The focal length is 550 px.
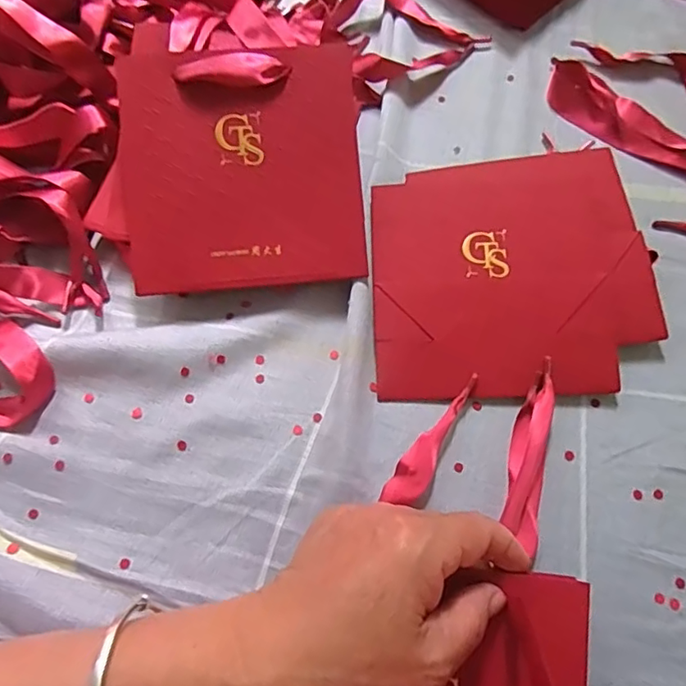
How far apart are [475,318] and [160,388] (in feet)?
0.615

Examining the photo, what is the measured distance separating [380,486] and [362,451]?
0.070ft

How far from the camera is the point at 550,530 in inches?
11.30

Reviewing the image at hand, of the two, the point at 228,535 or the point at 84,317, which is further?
the point at 84,317

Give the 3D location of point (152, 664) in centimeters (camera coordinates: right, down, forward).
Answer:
(-7.1, 11.9, 20.5)

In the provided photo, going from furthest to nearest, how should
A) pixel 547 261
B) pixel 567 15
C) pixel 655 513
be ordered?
pixel 567 15 → pixel 547 261 → pixel 655 513

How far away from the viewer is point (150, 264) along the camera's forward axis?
1.086 ft

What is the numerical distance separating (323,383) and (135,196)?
6.20 inches

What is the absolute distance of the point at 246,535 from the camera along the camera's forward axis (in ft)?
0.953

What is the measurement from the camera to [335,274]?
1.094 ft

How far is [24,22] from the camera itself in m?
0.343

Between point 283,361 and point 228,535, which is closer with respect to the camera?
point 228,535

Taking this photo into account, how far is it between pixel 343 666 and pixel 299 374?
0.164 meters

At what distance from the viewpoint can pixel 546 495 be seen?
11.56 inches

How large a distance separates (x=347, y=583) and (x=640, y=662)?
0.167m

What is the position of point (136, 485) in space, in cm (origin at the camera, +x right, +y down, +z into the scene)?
(-11.1, 7.7, 30.2)

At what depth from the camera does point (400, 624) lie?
0.201m

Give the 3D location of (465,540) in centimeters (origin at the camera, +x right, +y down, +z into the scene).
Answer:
(5.2, 8.2, 22.6)

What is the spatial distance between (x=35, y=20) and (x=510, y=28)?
343 millimetres

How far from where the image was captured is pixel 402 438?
309mm

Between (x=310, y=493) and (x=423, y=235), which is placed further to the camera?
(x=423, y=235)

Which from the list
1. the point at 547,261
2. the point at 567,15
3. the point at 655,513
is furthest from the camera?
the point at 567,15

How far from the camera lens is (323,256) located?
33.3 cm
